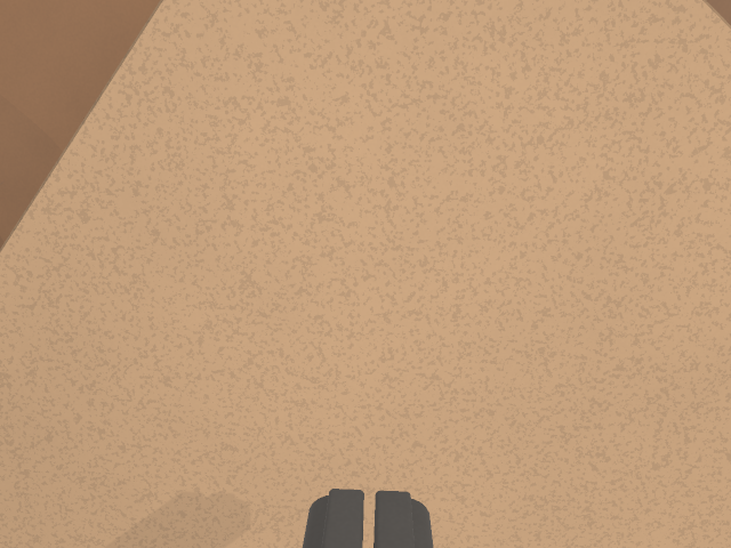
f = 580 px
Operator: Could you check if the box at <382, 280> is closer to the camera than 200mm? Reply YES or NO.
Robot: YES.
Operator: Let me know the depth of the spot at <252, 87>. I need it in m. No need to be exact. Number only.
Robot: 0.13
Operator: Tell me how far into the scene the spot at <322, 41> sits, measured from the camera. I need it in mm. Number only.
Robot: 126
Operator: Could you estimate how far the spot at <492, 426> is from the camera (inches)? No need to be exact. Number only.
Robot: 6
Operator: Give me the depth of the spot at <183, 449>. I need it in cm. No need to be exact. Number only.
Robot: 16
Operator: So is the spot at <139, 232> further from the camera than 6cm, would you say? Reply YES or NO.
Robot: YES.
